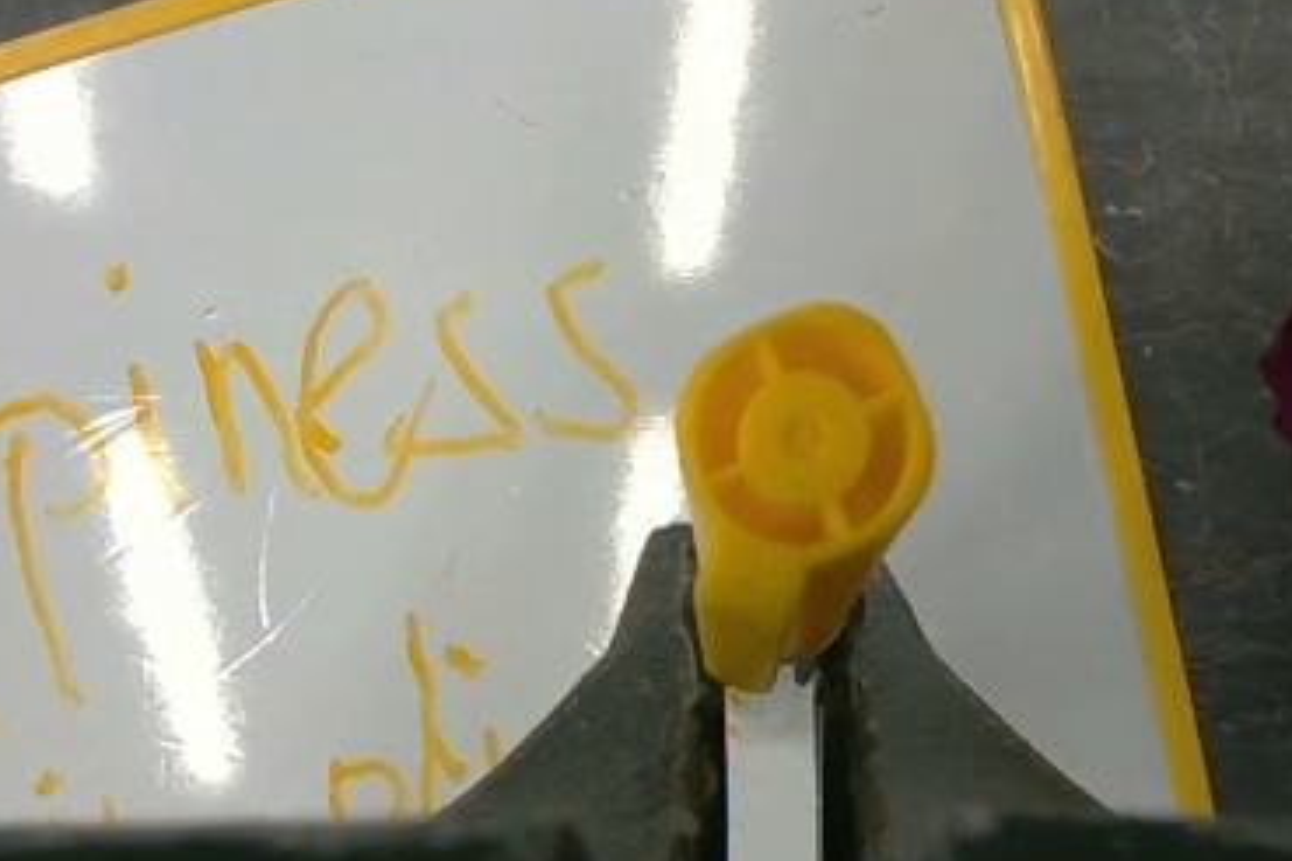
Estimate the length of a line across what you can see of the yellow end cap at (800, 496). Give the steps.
Real span ≈ 1.2 cm
Edges: (691, 508), (931, 482)
Span in the image = √((931 - 691)² + (508 - 482)²) = 241 px
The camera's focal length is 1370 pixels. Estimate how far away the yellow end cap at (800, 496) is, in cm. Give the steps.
Distance = focal length × real span / span in the image = 1370 × 1.2 / 241 = 6.8 cm
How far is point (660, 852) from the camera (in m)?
0.07
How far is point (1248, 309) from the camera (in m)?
0.33
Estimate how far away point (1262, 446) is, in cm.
31.6
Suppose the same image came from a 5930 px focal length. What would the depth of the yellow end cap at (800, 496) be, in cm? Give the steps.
Distance = focal length × real span / span in the image = 5930 × 1.2 / 241 = 29.5 cm
